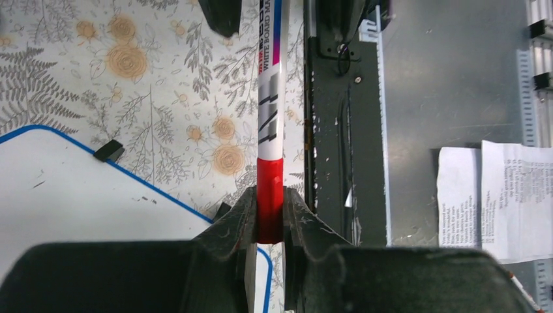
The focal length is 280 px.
Q1. Please give distance of the surface at (x=297, y=162) from the surface at (x=540, y=44). Answer in centimetres.
A1. Looks like 62 cm.

Q2. Please give distance of the surface at (x=336, y=107) from the surface at (x=540, y=85). Answer in centimetres.
A2. Looks like 48 cm.

Q3. Please give distance of the surface at (x=529, y=221) from the surface at (x=406, y=165). Answer in centimetres.
A3. Looks like 29 cm.

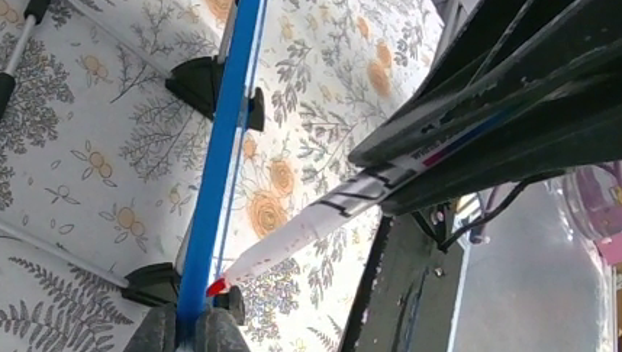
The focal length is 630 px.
Q4. Please give distance of the surface at (x=118, y=5) from the surface at (x=168, y=86). Answer in centimetres.
A4. Looks like 6 cm.

Q5. Please give distance of the surface at (x=347, y=207) from the surface at (x=44, y=97). Answer in centimetres.
A5. Looks like 22 cm.

Q6. Please give distance of the surface at (x=41, y=29) from the surface at (x=387, y=12). Answer in centimetres.
A6. Looks like 46 cm.

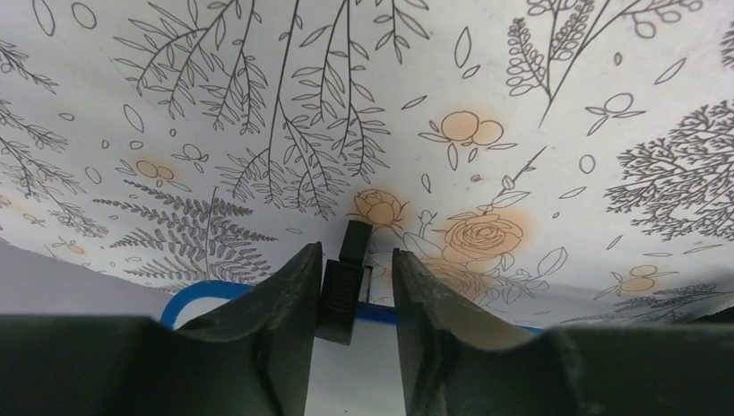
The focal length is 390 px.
Q7. Please give distance of the surface at (x=276, y=405) from the surface at (x=161, y=280). Answer in centimetres.
A7. Looks like 17 cm.

Q8. Please give distance of the surface at (x=99, y=38) from the surface at (x=600, y=56). Answer in centimetres.
A8. Looks like 12 cm.

Q9. Please give distance of the surface at (x=714, y=63) from the surface at (x=524, y=210). Answer in centimetres.
A9. Looks like 6 cm.

